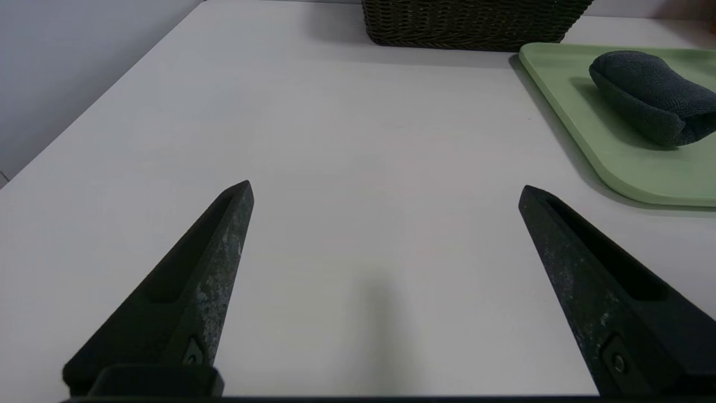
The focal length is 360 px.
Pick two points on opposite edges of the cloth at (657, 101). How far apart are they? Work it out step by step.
True size ≈ 12.3 cm
Edges: (593, 61), (709, 134)
Size in pixels = √((709 − 593)² + (134 − 61)²) = 137 px
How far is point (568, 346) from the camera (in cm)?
17.7
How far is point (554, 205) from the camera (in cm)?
10.9
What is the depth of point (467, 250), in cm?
21.8
